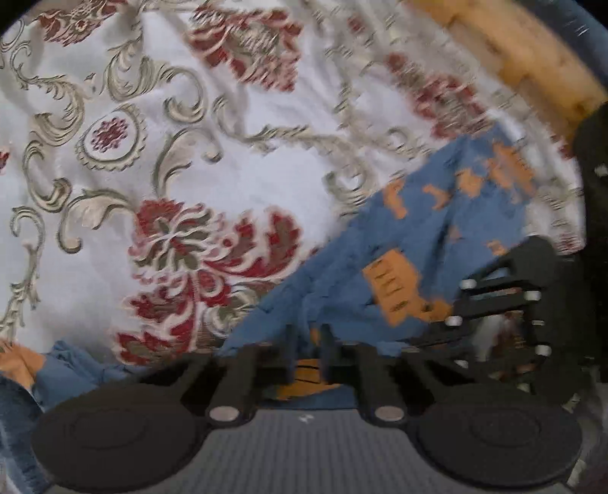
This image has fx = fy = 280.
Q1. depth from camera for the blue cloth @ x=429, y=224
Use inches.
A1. 9.7

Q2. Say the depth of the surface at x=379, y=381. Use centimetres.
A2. 7.0

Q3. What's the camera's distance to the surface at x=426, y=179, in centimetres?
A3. 26.5

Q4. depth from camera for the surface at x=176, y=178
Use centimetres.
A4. 20.4

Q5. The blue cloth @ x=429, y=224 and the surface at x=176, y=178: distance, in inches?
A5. 8.9

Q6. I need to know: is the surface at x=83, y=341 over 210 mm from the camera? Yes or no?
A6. No

